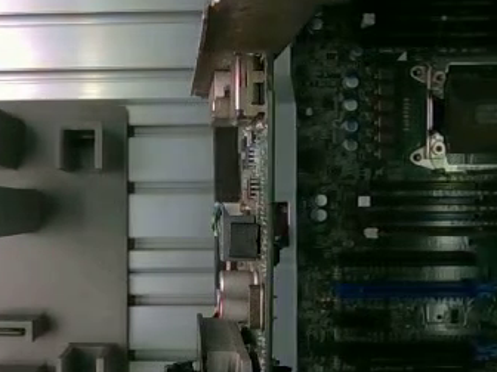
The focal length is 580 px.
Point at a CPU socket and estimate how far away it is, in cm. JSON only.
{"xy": [490, 102], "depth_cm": 37.9}
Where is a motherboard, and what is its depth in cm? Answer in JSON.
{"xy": [484, 169], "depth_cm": 38.2}
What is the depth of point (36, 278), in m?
0.408
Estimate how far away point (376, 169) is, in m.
0.385
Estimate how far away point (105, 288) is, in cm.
40.8
